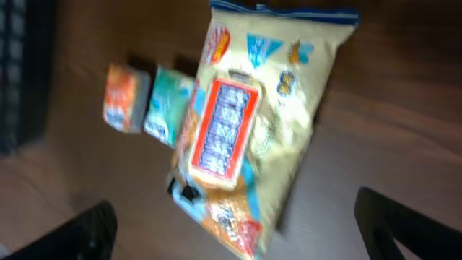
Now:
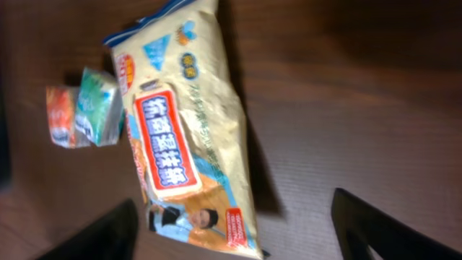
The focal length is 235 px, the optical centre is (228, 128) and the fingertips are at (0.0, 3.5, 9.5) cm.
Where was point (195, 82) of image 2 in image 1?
[284, 100]
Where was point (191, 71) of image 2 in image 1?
[285, 88]
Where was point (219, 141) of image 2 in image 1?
[272, 159]
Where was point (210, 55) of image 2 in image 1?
[310, 88]
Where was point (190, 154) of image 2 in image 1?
[241, 156]
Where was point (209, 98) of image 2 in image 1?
[288, 120]
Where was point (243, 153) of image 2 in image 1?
[287, 180]
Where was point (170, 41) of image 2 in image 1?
[279, 49]
